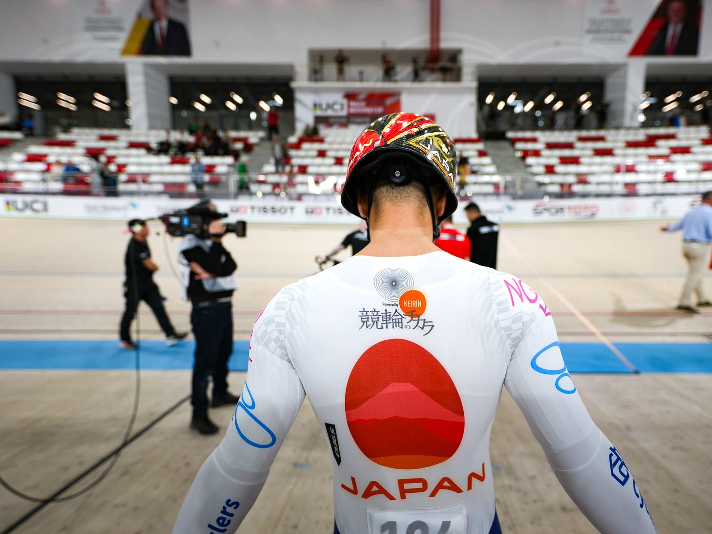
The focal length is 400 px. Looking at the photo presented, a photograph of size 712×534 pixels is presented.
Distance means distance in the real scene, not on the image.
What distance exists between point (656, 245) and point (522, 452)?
31.6 feet

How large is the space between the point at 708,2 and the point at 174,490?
98.2ft

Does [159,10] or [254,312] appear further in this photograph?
[159,10]

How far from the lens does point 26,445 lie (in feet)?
10.5

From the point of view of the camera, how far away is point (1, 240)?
11201mm

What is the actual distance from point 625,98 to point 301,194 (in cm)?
1929

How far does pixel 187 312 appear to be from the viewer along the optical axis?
255 inches

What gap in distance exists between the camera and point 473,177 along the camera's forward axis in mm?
14315

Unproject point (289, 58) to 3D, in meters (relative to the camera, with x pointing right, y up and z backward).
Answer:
(-3.40, 11.13, -22.41)

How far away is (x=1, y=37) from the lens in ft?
79.4

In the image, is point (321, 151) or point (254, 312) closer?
point (254, 312)

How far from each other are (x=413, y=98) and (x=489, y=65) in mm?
4741

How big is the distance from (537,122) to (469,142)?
8308 mm

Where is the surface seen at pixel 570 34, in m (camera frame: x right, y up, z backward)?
(11.45, 12.31, -20.44)

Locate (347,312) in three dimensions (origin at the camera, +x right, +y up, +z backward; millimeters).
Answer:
(-12, -96, -835)

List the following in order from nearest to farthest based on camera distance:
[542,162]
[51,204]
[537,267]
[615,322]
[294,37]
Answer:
[615,322]
[537,267]
[51,204]
[542,162]
[294,37]

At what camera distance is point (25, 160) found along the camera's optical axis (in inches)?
858

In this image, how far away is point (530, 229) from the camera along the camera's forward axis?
1263 cm

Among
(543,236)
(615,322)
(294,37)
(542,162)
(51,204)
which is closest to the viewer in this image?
(615,322)

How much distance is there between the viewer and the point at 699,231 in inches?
205

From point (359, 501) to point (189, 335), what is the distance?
16.8 feet

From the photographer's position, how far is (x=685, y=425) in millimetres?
2833

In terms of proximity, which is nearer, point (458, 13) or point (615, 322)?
point (615, 322)
